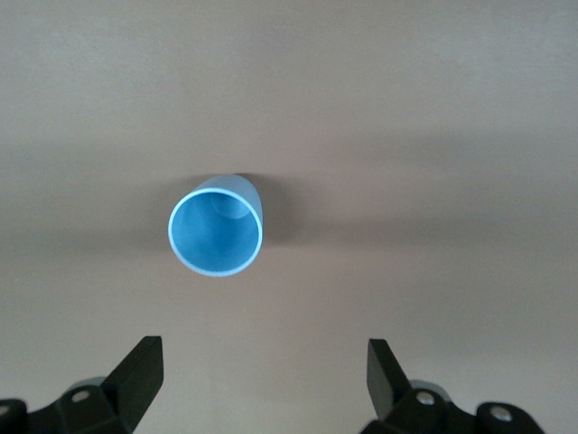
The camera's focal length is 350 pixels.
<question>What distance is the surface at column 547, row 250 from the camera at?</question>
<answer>approx. 41.6cm</answer>
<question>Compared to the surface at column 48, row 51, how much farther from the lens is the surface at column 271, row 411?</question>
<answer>approx. 16.2cm</answer>
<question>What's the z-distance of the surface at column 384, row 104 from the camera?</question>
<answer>approx. 35.8cm</answer>
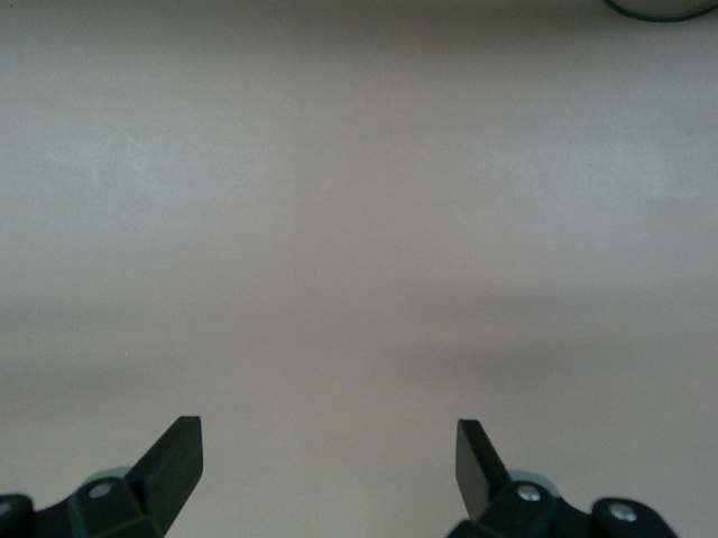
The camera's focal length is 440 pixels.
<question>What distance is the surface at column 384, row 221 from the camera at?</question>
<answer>approx. 56.1cm</answer>
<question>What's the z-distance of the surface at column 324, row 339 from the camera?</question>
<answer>approx. 57.6cm</answer>
